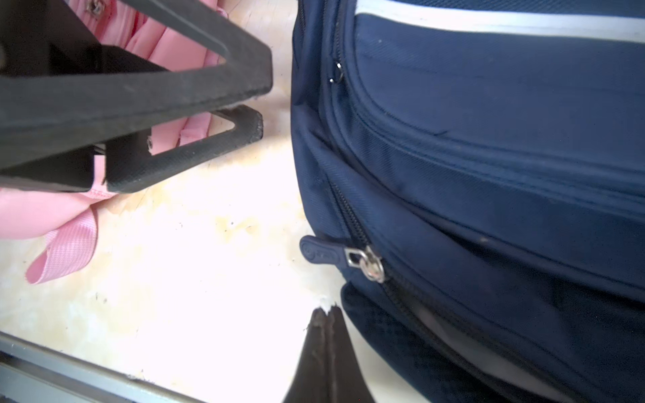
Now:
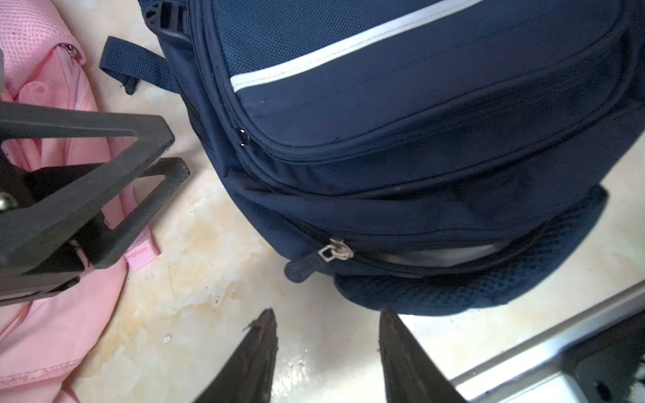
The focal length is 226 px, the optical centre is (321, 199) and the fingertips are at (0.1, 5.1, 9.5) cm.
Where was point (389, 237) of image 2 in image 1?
[437, 292]
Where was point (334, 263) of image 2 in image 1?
[355, 271]
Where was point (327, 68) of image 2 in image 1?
[479, 40]
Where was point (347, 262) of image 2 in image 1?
[371, 283]
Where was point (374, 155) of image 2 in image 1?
[475, 182]
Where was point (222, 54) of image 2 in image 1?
out of view
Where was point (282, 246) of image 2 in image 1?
[312, 213]
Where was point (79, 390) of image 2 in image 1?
[101, 218]
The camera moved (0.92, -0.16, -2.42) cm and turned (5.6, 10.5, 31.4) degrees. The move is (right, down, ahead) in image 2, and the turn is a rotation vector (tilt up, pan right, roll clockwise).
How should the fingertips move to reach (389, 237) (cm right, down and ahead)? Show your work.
In image 1: (437, 292)
Lens distortion: small
With the camera's turn undone = (437, 292) rotated by (-5.6, -10.5, -31.4) degrees = (427, 248)
Disparity in x = 427 - 389 = 38 px
Pixels from centre = 427 - 321 = 106 px
Depth = (focal length · move right - pixels from centre · move ahead) / disparity = (226 · 0.92 - 106 · (-2.42)) / 38 = (207.92 - (-256.52)) / 38 = 464.44 / 38 = 12.2 cm
Right of the camera ≈ 3.7 cm
Down from the camera ≈ 1.9 cm
Offset = (right, down, depth) - fingertips = (3.7, 1.9, 12.2) - (0.1, 5.1, 9.5) = (3.6, -3.2, 2.7) cm
Between the fingers? no
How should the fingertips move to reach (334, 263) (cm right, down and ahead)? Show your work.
In image 1: (355, 271)
Lens distortion: small
With the camera's turn undone = (355, 271) rotated by (-5.6, -10.5, -31.4) degrees = (354, 275)
Disparity in x = 354 - 334 = 20 px
Pixels from centre = 354 - 321 = 33 px
Depth = (focal length · move right - pixels from centre · move ahead) / disparity = (226 · 0.92 - 33 · (-2.42)) / 20 = (207.92 - (-79.86)) / 20 = 287.78 / 20 = 14.4 cm
Right of the camera ≈ 0.8 cm
Down from the camera ≈ 3.8 cm
Offset = (right, down, depth) - fingertips = (0.8, 3.8, 14.4) - (0.1, 5.1, 9.5) = (0.7, -1.3, 4.9) cm
Between the fingers? no
